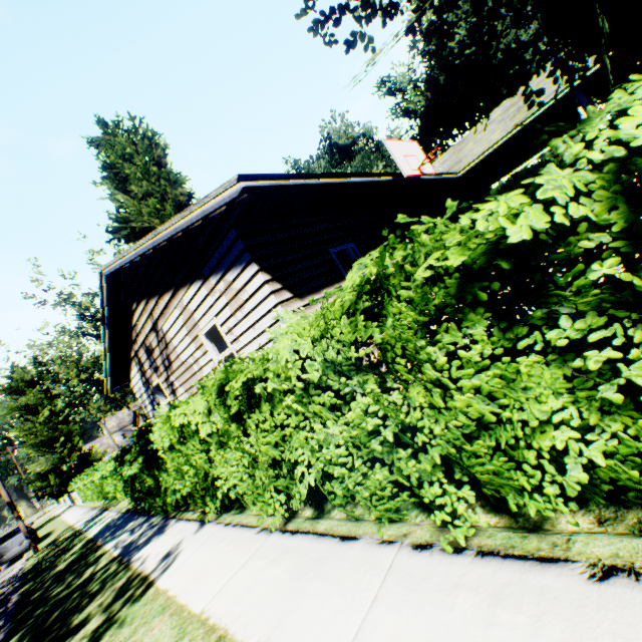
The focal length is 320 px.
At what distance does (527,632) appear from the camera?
5.65 ft

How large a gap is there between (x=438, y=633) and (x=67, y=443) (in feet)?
145

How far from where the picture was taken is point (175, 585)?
4453mm

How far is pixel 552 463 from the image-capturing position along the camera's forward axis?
2.22 m

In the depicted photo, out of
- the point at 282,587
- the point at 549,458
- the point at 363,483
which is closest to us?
the point at 549,458

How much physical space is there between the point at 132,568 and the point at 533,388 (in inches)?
299

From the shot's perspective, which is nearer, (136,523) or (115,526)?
(136,523)

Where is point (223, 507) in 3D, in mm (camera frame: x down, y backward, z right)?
(3616, -6238, -1901)

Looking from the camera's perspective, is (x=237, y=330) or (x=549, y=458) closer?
(x=549, y=458)

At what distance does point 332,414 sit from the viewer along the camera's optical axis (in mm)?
3086

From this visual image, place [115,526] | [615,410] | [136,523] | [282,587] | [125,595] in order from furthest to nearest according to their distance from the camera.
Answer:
[115,526]
[136,523]
[125,595]
[282,587]
[615,410]

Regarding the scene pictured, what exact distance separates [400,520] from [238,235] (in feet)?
16.1

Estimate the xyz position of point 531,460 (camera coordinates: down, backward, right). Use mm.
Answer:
(842, -1931, 1264)

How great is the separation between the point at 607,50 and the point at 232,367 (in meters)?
4.21

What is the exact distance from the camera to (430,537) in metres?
2.69

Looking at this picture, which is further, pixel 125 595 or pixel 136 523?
pixel 136 523

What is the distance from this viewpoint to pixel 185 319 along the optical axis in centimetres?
808

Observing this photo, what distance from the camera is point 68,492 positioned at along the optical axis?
33.6 metres

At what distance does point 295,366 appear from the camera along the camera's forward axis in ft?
9.77

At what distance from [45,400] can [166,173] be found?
3066 centimetres

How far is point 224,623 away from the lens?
315 cm

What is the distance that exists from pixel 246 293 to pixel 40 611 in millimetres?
7909

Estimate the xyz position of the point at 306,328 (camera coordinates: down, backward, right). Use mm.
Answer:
(70, -2973, -135)
